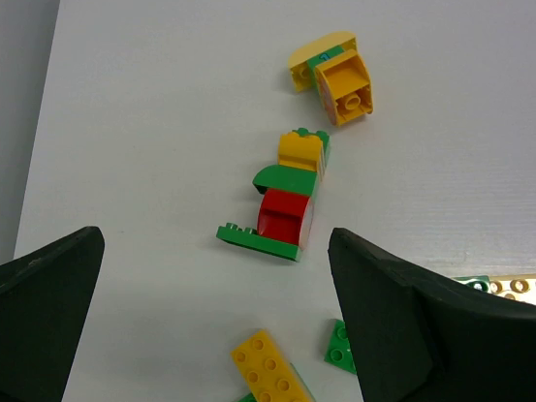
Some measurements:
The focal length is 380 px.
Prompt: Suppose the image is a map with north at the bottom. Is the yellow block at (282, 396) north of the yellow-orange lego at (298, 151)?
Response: Yes

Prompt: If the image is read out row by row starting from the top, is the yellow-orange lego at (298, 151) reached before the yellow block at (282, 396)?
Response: Yes

